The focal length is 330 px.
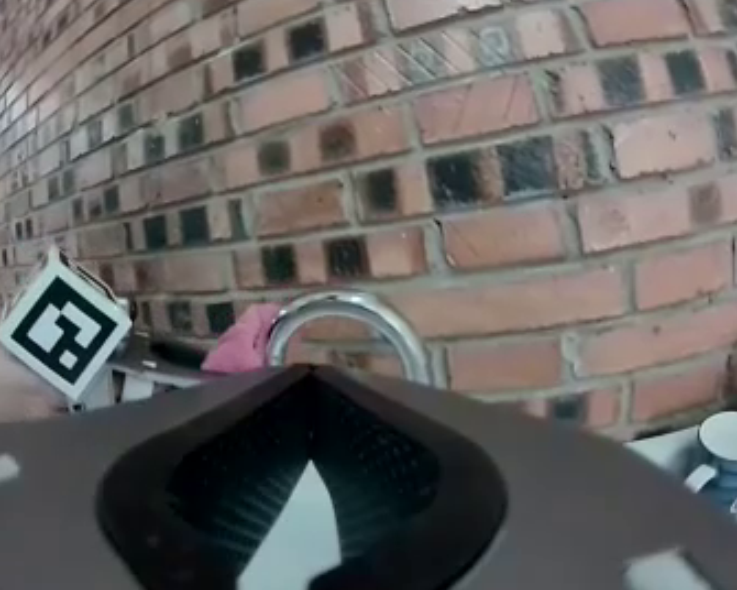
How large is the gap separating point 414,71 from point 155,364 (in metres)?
0.339

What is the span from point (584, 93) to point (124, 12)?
0.655 meters

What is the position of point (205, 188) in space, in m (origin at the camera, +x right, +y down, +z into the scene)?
(-0.199, -0.125, 0.359)

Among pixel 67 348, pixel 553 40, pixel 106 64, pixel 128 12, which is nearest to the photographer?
pixel 67 348

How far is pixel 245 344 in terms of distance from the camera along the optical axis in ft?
0.910

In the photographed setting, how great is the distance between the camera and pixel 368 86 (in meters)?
0.285

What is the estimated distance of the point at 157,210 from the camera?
38.8 cm

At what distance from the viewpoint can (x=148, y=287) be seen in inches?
16.82

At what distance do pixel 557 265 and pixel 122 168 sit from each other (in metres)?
0.571

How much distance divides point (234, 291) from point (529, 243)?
0.325 meters

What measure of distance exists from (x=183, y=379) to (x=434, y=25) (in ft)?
1.249

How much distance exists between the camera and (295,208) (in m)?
0.338

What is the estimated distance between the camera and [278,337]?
27.8 cm

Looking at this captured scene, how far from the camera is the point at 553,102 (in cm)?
25.4

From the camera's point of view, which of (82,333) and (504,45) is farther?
(504,45)

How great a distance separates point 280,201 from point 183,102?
200 millimetres

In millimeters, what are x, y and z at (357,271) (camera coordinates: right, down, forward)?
(-11, -23, 342)

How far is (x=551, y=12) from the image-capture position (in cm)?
22.6

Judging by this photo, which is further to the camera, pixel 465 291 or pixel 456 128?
pixel 465 291

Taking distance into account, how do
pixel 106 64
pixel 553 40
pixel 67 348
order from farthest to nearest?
pixel 106 64
pixel 553 40
pixel 67 348

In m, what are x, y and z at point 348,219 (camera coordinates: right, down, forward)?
(-0.019, -0.075, 0.328)

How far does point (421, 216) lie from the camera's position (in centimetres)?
31.2

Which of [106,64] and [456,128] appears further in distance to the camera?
[106,64]
